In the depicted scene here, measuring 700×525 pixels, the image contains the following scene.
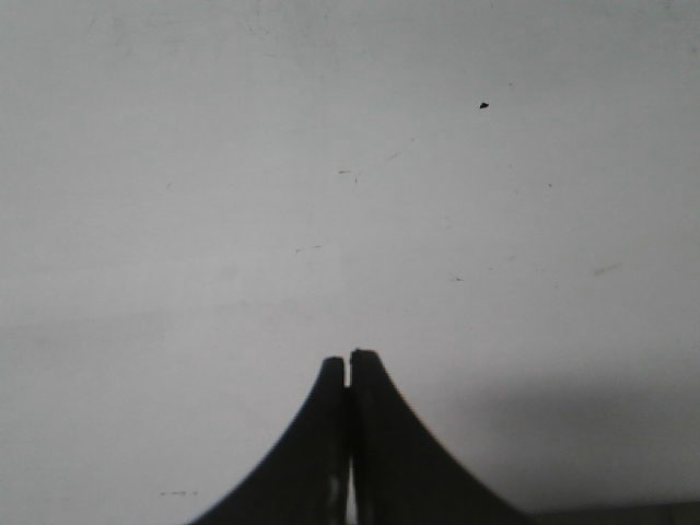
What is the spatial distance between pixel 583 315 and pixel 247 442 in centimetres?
20.0

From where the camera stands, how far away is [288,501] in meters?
0.065

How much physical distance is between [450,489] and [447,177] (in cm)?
27.5

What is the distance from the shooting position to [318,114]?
0.340m

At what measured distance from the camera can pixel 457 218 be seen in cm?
32.1

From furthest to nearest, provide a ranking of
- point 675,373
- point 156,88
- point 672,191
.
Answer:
point 156,88 > point 672,191 > point 675,373

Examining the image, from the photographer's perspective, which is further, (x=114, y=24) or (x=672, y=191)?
(x=114, y=24)

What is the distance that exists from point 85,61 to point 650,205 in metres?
0.363

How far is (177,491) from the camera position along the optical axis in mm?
294

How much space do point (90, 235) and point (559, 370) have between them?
11.19 inches

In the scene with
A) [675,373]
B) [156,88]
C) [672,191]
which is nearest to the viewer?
[675,373]

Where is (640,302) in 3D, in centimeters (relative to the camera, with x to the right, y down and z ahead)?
(16.6, 3.0, 30.6)

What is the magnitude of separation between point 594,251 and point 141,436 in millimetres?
277

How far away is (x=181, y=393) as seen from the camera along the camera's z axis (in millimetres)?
305

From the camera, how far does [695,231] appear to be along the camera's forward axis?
0.314 m

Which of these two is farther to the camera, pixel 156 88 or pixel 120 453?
pixel 156 88

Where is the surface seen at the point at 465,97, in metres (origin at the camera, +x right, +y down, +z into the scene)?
(0.074, -0.095, 0.338)

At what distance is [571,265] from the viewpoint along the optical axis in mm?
312

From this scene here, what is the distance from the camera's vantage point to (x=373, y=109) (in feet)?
1.113

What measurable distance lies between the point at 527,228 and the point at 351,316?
116 mm

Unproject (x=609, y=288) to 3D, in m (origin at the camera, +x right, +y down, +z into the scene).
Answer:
(0.150, 0.022, 0.308)

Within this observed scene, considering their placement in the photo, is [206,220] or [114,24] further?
[114,24]

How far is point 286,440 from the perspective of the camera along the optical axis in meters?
0.081
